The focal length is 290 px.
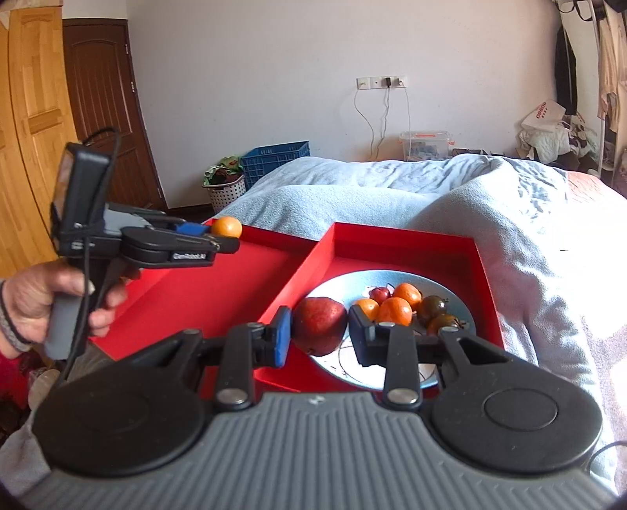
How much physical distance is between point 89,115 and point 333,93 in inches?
75.08

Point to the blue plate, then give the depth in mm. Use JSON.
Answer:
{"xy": [370, 375], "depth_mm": 266}

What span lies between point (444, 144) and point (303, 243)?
1.57m

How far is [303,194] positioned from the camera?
0.57 metres

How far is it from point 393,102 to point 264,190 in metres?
1.33

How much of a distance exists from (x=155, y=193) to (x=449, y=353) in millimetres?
2902

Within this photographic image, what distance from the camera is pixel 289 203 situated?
563mm

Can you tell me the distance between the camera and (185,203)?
8.408 feet

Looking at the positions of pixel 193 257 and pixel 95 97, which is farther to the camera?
pixel 95 97

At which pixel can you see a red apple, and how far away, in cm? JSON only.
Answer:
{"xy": [319, 325], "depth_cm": 12.9}

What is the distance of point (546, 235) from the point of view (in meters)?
0.58

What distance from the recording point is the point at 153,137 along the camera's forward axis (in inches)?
89.81

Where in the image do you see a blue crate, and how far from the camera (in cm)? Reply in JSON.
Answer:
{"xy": [274, 157], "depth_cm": 191.9}

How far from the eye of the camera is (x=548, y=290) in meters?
0.32

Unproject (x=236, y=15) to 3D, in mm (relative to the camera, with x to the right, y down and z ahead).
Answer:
(-611, -1728, 1669)

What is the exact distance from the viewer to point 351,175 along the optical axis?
100.6 cm

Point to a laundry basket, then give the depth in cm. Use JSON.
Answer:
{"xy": [227, 188], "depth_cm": 194.6}

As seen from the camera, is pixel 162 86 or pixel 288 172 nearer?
pixel 288 172

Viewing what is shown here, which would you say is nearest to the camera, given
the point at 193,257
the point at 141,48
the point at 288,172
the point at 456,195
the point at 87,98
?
the point at 193,257

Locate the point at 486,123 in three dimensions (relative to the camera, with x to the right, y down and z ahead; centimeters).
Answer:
(125.3, -87.2, 176.5)

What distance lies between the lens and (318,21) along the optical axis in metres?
1.64
